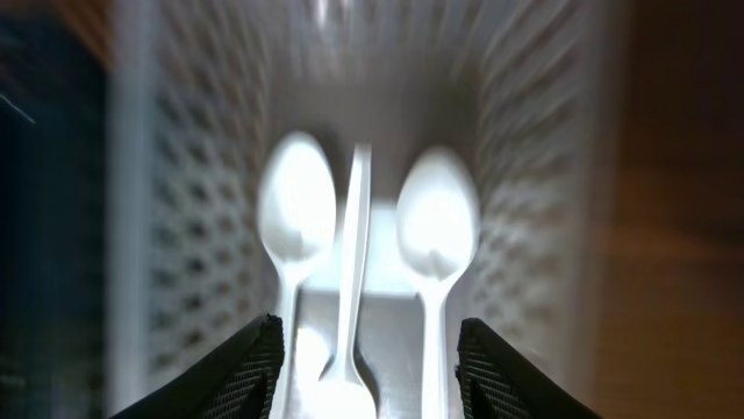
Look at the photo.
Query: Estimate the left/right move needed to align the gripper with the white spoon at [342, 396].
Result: left: 0.5 in
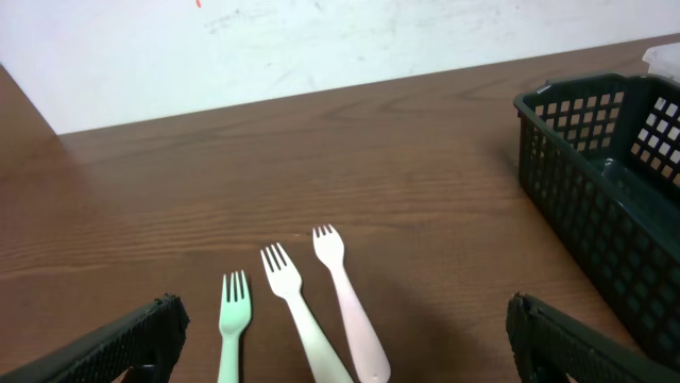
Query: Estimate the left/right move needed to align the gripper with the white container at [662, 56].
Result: right: 12.2 in
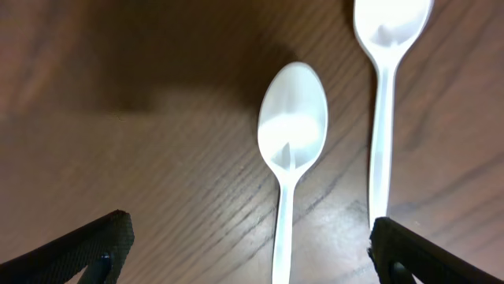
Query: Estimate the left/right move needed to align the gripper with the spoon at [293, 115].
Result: right: 0.9 in
